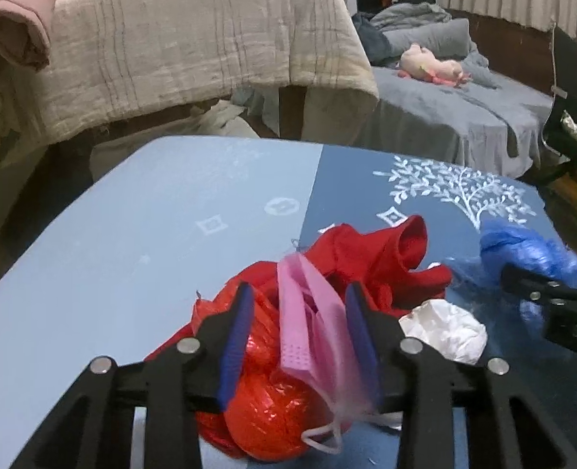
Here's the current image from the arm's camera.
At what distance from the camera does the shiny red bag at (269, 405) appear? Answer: 0.109 m
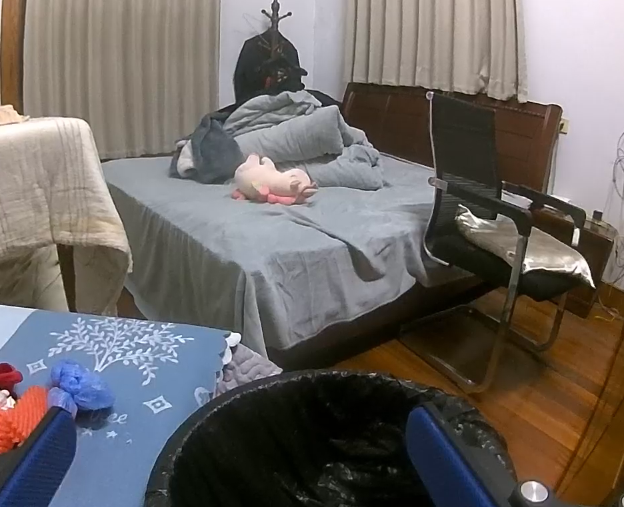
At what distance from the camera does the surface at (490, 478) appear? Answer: 0.078 m
